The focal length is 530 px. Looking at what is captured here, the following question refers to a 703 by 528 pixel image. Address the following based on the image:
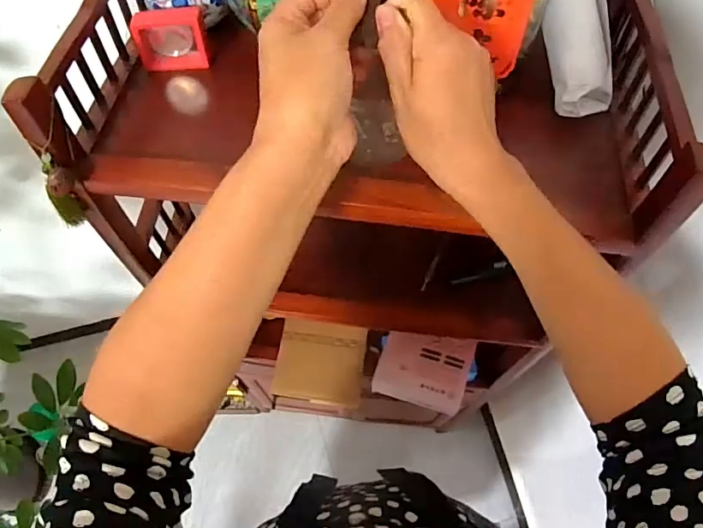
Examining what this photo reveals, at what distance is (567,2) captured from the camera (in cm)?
41.6

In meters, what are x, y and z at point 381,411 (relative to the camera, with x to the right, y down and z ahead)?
(0.072, 0.354, 1.231)

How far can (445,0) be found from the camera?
376 millimetres

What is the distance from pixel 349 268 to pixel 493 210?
0.37 m

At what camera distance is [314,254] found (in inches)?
26.56

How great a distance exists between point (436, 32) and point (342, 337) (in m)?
0.68

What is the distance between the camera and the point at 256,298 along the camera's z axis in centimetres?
30.9

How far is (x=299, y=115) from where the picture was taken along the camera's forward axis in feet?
0.90

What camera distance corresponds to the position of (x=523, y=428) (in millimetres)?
1295

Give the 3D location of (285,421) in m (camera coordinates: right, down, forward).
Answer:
(-0.190, 0.458, 1.475)

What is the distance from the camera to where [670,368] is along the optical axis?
0.29 m

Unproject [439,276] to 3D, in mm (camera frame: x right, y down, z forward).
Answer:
(118, 17, 703)

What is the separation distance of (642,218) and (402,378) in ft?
1.61

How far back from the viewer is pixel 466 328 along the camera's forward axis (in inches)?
26.37

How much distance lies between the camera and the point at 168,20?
45.0cm

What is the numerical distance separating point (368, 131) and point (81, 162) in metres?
0.26

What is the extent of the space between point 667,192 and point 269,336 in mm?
701
